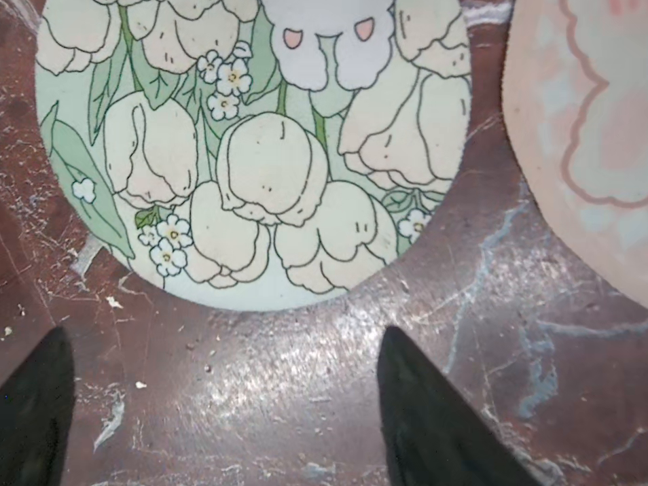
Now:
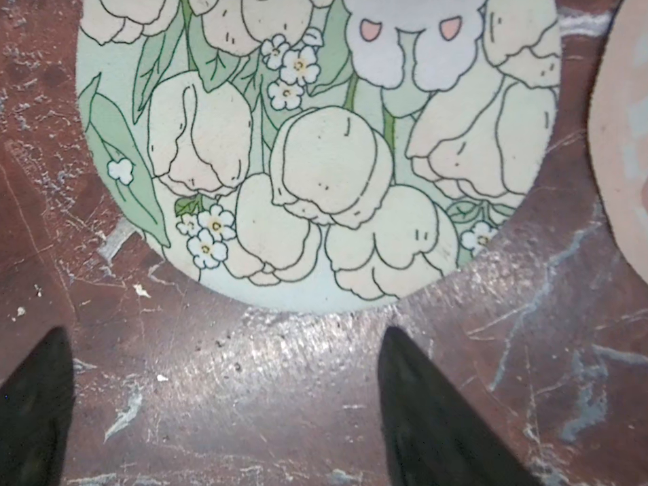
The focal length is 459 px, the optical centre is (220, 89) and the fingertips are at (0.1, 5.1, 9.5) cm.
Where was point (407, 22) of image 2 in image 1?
[325, 28]
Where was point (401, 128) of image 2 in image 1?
[331, 126]
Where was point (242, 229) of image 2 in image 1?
[197, 235]
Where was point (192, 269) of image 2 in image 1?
[157, 278]
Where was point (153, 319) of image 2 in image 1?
[127, 328]
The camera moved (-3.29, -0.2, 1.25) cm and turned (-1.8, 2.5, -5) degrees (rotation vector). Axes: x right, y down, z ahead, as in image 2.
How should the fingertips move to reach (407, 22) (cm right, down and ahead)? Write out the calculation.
Match in image 1: (325, 28)
Lens distortion: small
Corrected for the turn = (325, 28) rotated by (1.8, -2.5, 5) degrees = (310, 22)
Parallax in x = 310 - 407 = -97 px
Pixels from centre = 310 - 220 = 90 px
Depth = (focal length × move right - pixels from centre × move ahead) / parallax = (459 × (-3.29) - 90 × 1.25) / (-97) = (-1510.11 - 112.5) / (-97) = -1622.61 / (-97) = 16.7 cm
Right of the camera = (x - centre x) × depth / focal length = (407 - 220) × 16.7 / 459 = 6.8 cm
Down from the camera = (y - centre y) × depth / focal length = (22 - 89) × 16.7 / 459 = -2.4 cm
From the fingertips = (right, down, depth) - fingertips = (6.8, -2.4, 16.7) - (0.1, 5.1, 9.5) = (6.7, -7.5, 7.2) cm
Would closing now pinch that exact spot? no
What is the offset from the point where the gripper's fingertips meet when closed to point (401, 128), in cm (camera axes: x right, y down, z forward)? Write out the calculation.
Match in image 1: (331, 126)
Lens distortion: small
Corrected for the turn = (331, 126) rotated by (1.8, -2.5, 5) degrees = (307, 120)
Parallax in x = 307 - 401 = -94 px
Pixels from centre = 307 - 220 = 87 px
Depth = (focal length × move right - pixels from centre × move ahead) / parallax = (459 × (-3.29) - 87 × 1.25) / (-94) = (-1510.11 - 108.75) / (-94) = -1618.86 / (-94) = 17.2 cm
Right of the camera ≈ 6.8 cm
Down from the camera ≈ 1.3 cm
From the fingertips = (right, down, depth) - fingertips = (6.8, 1.3, 17.2) - (0.1, 5.1, 9.5) = (6.7, -3.8, 7.7) cm
Would closing now pinch that exact spot? no
